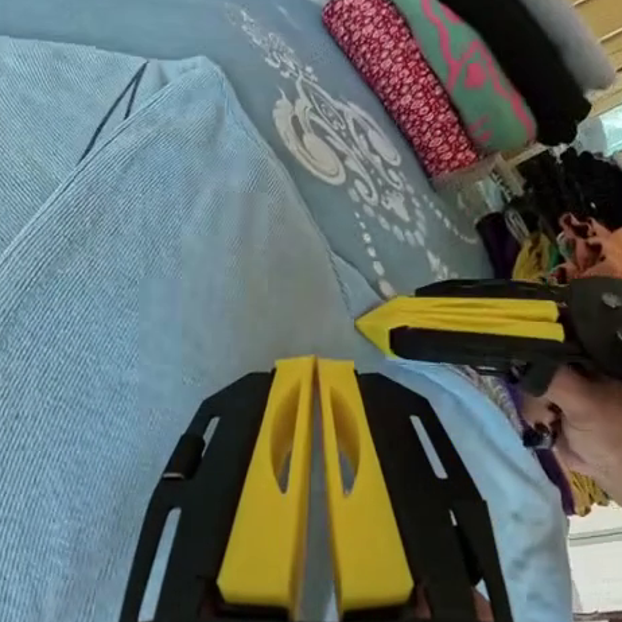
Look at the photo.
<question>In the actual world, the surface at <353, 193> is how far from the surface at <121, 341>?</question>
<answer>0.28 m</answer>
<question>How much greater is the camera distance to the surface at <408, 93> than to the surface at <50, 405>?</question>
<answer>0.39 m</answer>
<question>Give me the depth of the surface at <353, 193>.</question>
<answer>0.37 m</answer>
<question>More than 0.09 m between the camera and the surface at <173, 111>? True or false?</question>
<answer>true</answer>
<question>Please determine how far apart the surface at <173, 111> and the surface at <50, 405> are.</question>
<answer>0.19 m</answer>
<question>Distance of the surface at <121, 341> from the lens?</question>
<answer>0.15 m</answer>
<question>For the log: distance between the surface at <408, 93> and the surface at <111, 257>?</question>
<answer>0.51 m</answer>
